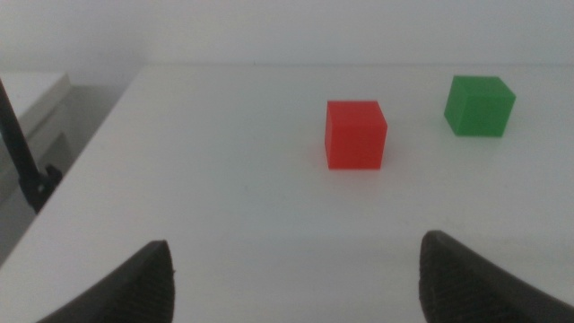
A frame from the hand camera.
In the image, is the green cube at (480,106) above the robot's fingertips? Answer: yes
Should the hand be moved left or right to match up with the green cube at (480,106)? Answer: right
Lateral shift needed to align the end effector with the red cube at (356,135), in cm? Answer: 6.1 right
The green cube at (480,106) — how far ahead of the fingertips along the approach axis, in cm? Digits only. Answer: 31.9
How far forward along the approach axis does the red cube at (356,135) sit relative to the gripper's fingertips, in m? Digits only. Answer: 0.258
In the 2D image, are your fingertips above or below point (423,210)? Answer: below
